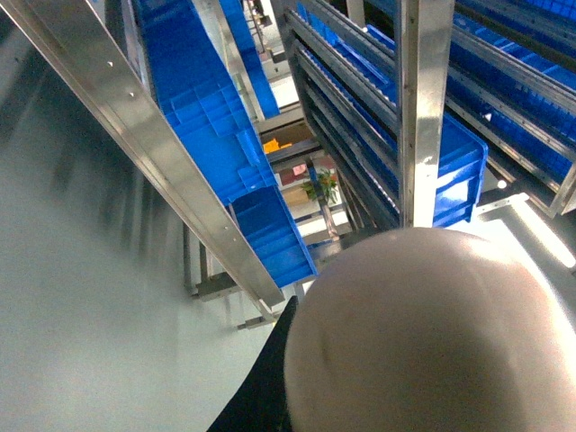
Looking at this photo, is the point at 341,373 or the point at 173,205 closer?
the point at 341,373

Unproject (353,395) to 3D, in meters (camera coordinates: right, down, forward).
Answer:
(0.011, 0.034, 0.071)

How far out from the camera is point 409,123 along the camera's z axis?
799 millimetres

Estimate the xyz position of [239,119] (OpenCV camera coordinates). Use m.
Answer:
(-0.125, -0.228, 0.785)

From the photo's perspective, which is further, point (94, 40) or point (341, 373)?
point (94, 40)

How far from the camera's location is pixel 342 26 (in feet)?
3.097

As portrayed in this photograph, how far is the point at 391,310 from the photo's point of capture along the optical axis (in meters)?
0.073

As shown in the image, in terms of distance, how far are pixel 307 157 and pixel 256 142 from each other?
1.009m

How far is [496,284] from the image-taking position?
73 millimetres

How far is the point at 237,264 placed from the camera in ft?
3.494

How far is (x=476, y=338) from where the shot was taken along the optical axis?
6.8 cm

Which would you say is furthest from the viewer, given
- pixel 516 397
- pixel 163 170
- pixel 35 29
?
pixel 163 170

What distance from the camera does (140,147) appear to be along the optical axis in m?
0.695

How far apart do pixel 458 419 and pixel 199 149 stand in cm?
81.4

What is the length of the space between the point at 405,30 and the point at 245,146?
0.403 m

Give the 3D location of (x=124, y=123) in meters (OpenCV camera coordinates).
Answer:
(-0.313, -0.183, 0.653)

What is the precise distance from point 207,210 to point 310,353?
0.816 meters

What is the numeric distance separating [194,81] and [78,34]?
0.840 ft

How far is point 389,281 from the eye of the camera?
0.077 metres

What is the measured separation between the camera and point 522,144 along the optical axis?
131.7 centimetres

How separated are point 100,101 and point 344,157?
107.4cm

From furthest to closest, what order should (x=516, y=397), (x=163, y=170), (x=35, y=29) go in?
(x=163, y=170), (x=35, y=29), (x=516, y=397)

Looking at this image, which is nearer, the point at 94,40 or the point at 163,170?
the point at 94,40
